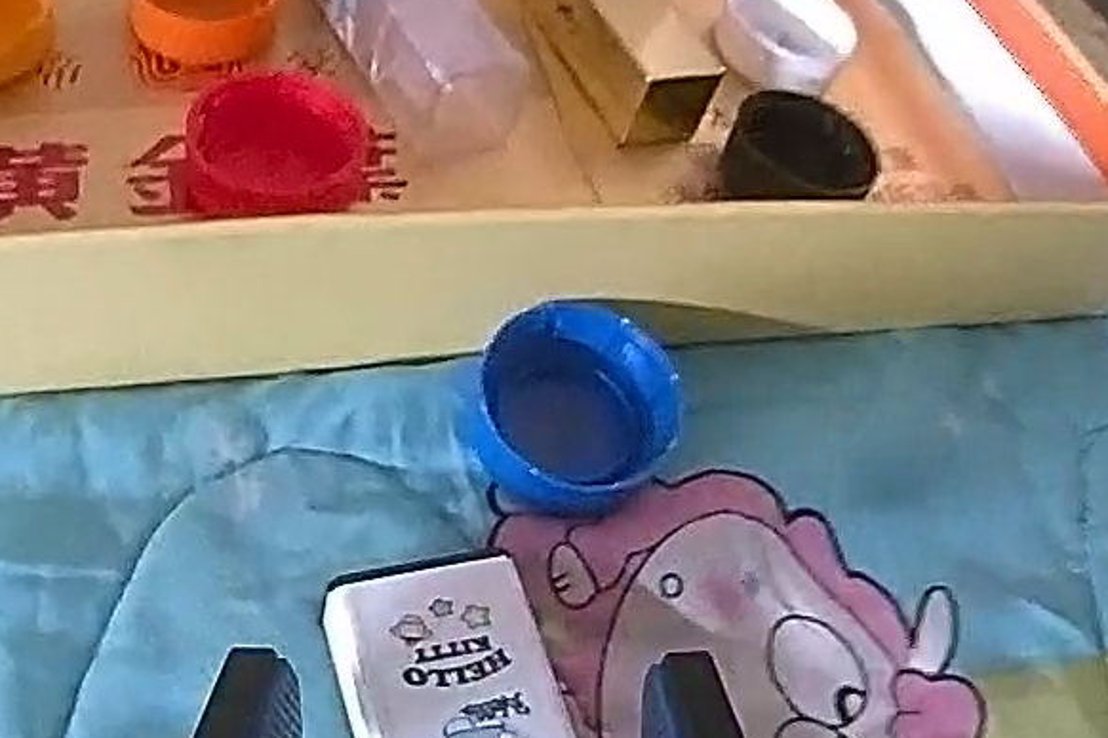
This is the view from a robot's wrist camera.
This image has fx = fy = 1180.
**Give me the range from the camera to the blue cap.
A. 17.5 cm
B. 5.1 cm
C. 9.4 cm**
A. 17.5 cm

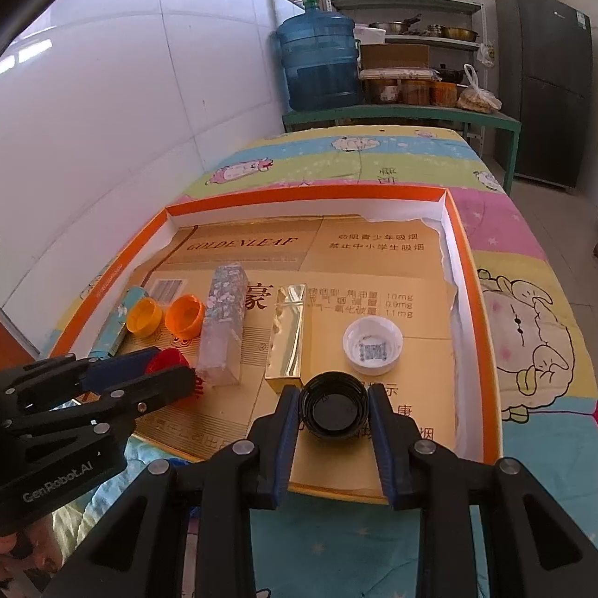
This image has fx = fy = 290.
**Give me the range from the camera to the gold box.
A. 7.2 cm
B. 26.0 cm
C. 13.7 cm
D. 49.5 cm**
C. 13.7 cm

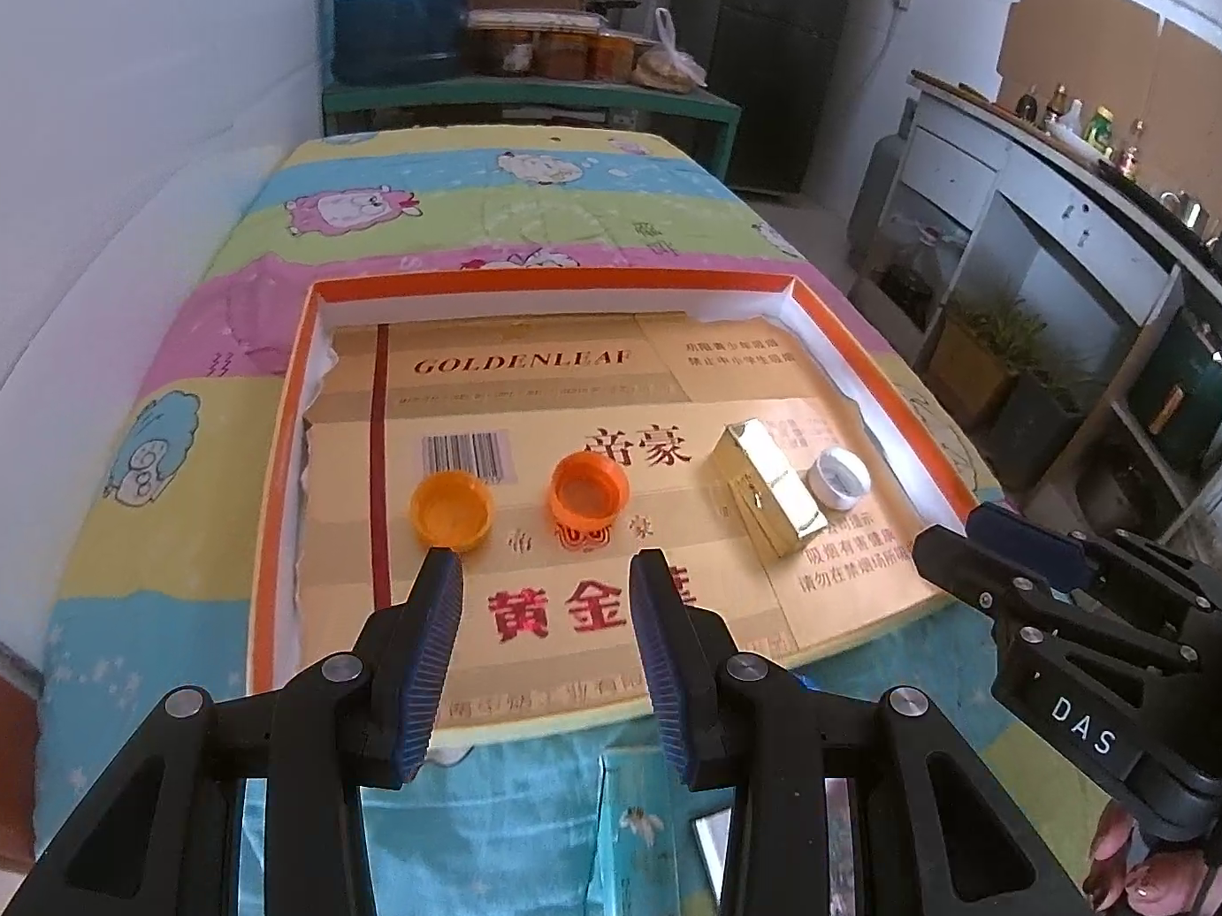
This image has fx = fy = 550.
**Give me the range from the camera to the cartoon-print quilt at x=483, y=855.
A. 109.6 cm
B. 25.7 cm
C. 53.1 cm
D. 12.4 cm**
D. 12.4 cm

